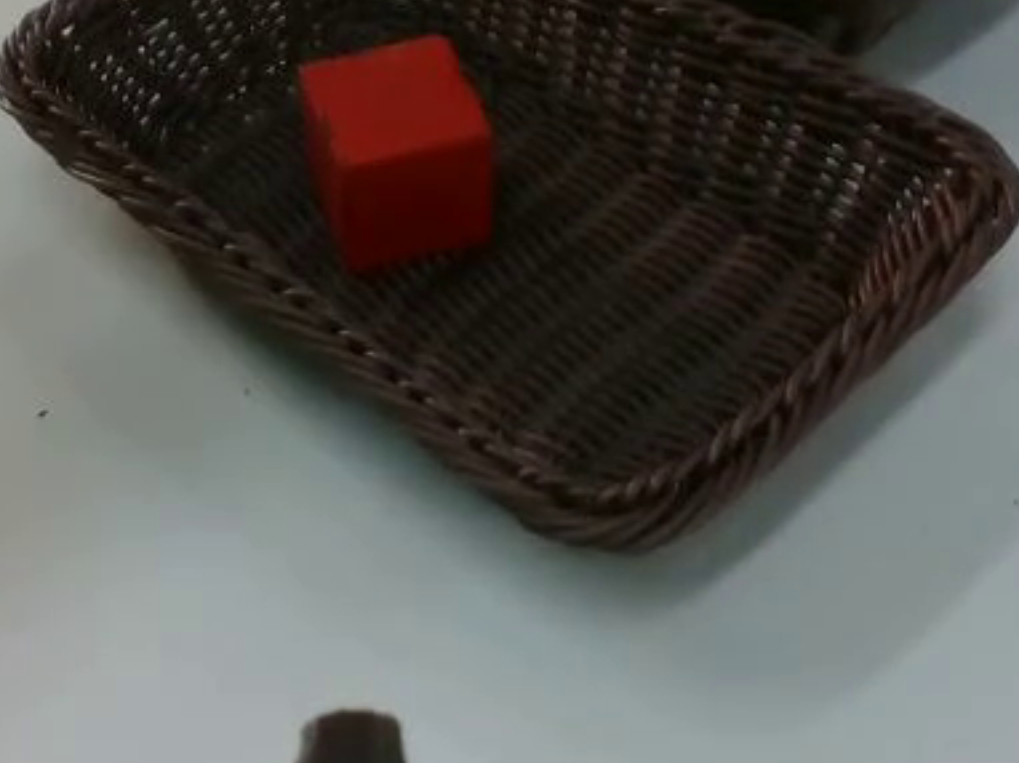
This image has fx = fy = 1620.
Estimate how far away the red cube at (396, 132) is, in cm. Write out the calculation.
Physical size ≈ 6.8 cm
Endpoints: (378, 50), (425, 255)
Size in pixels = √((425 − 378)² + (255 − 50)²) = 210 px
Distance = focal length × physical size ÷ size in pixels = 1620 × 6.8 ÷ 210 = 52.5 cm
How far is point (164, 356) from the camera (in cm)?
53.1
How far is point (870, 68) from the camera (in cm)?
60.5
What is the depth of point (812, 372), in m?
0.429
